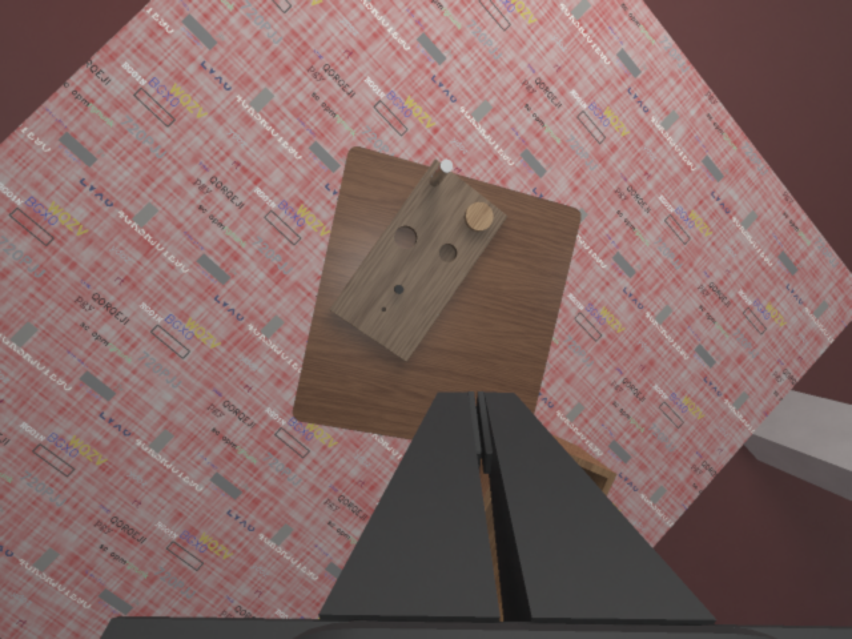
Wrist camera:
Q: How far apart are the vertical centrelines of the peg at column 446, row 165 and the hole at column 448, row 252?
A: About 7.4 cm
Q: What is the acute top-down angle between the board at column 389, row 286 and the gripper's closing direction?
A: About 55 degrees
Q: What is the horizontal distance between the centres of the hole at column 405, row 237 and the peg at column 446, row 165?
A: About 6.5 cm
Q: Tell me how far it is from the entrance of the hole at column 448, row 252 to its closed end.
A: About 0.9 cm
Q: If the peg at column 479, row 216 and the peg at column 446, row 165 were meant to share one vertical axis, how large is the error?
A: About 5.8 cm
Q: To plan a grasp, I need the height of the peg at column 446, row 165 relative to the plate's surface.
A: About 5.8 cm
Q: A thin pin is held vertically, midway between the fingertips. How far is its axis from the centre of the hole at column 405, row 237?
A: About 7.9 cm
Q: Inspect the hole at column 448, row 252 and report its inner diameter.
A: About 1.9 cm
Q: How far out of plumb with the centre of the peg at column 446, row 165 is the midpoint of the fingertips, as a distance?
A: About 14.3 cm
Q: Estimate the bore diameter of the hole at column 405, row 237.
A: About 2.4 cm
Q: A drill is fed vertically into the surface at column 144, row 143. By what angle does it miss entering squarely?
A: About 0 degrees
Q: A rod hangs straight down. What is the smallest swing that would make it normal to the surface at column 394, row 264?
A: About 0 degrees
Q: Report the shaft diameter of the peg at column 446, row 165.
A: About 1.1 cm
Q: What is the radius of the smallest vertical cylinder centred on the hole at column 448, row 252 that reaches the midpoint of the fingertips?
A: About 9.1 cm
